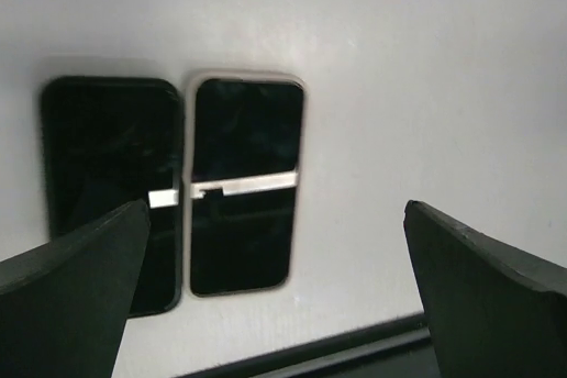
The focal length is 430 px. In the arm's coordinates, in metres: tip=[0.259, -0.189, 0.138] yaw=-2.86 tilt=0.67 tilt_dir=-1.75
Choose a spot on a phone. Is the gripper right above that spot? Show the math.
Phone: pixel (110, 129)
Where the gripper would land: (212, 135)
Gap right in the picture ≈ -0.056 m
Gap up in the picture ≈ 0.009 m
Picture right, in the arm's axes = (cos(yaw), sin(yaw)) = (cos(-2.86), sin(-2.86)) = (-0.961, -0.278)
Picture up, in the arm's axes = (-sin(yaw), cos(yaw)) = (0.278, -0.961)
Move = gap right × picture right + gap up × picture up = -0.056 × (-0.961, -0.278) + 0.009 × (0.278, -0.961) = (0.056, 0.007) m
Target = tip + move = (0.259, -0.189) + (0.056, 0.007) = (0.315, -0.182) m
Length of the move = √(0.056² + 0.007²) = 0.056 m
Lined up (within 0.02 m)? 0.056 ≥ 0.02, so no
